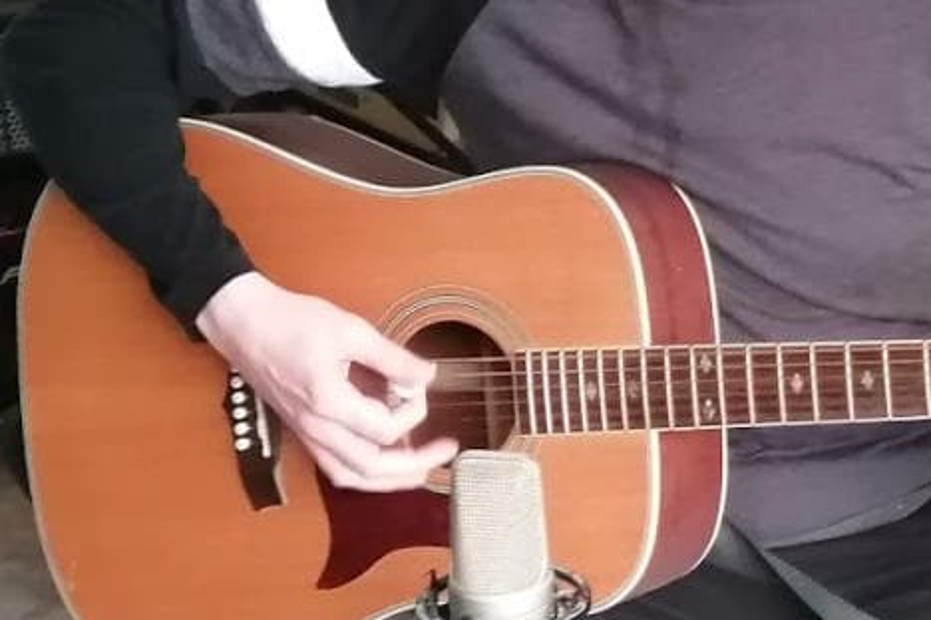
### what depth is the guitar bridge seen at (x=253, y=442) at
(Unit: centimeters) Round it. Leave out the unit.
188

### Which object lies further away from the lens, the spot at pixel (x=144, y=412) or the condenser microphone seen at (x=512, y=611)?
spot at pixel (x=144, y=412)

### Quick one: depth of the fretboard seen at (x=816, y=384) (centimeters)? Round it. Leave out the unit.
176

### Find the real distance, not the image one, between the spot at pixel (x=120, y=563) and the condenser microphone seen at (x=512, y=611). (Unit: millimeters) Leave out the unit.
570

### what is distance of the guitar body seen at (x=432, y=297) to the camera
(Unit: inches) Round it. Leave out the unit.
72

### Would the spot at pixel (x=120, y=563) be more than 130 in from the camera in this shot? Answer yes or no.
No

